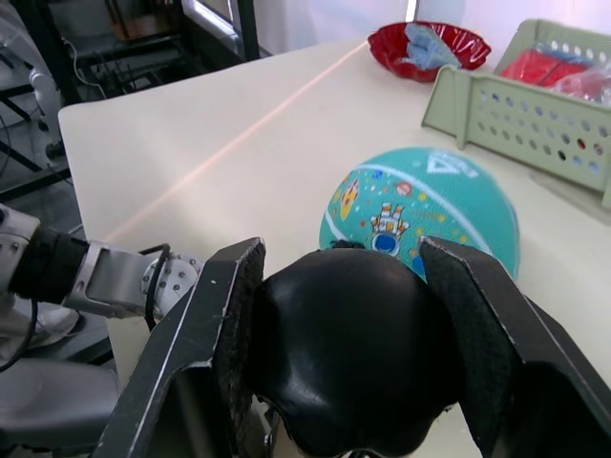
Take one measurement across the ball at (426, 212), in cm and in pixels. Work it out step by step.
Actual size ≈ 15.4 cm
Endpoints: (325, 212), (515, 212)
Size in the image = 515 − 325 = 190 px
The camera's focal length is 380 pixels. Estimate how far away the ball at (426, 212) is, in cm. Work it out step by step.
Depth = focal length × actual size / size in the image = 380 × 15.4 / 190 = 30.8 cm
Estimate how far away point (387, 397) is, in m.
0.07
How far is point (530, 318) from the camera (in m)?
0.06
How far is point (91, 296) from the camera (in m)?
0.32
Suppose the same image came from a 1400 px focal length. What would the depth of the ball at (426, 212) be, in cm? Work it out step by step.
Depth = focal length × actual size / size in the image = 1400 × 15.4 / 190 = 113.5 cm
